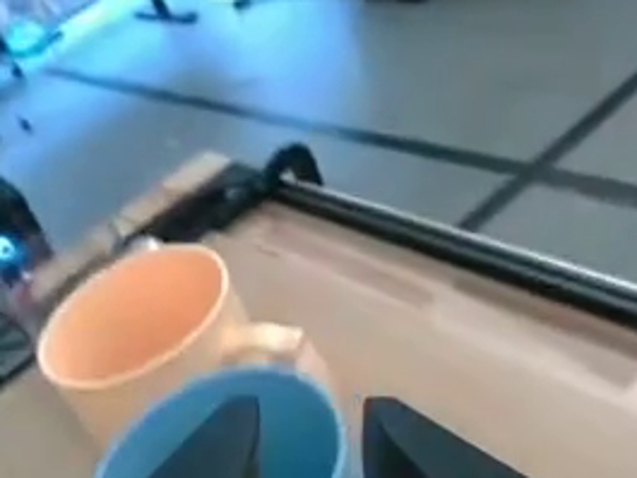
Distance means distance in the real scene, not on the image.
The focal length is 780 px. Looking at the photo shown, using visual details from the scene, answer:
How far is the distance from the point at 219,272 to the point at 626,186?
1943 millimetres

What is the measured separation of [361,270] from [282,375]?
45.9 centimetres

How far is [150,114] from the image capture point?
11.901 feet

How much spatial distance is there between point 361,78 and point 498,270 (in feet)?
8.637

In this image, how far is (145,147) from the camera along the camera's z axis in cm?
333.7

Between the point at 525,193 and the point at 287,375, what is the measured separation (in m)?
2.041

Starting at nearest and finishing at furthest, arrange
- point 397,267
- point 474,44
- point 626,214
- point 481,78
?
1. point 397,267
2. point 626,214
3. point 481,78
4. point 474,44

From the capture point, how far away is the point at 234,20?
437.9 cm

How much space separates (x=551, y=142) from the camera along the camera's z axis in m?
2.340

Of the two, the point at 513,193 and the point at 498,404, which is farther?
the point at 513,193

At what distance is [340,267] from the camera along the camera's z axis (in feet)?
2.324

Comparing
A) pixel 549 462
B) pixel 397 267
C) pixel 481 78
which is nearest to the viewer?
pixel 549 462

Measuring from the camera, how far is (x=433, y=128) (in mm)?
2648

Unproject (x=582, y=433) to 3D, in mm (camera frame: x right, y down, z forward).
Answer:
(161, 120, 485)

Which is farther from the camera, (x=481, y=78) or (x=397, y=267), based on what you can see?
(x=481, y=78)

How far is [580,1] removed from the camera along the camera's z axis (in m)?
3.076

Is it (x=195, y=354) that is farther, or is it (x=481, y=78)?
(x=481, y=78)

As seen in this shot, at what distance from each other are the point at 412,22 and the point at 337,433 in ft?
11.185

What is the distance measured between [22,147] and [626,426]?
3.817m

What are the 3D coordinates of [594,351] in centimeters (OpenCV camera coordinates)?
(18.4, 7.6, 53.6)

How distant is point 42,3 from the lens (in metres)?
4.534

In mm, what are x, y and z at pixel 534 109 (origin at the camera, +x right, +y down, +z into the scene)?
(664, -397, 2526)

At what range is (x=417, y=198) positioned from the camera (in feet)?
7.734
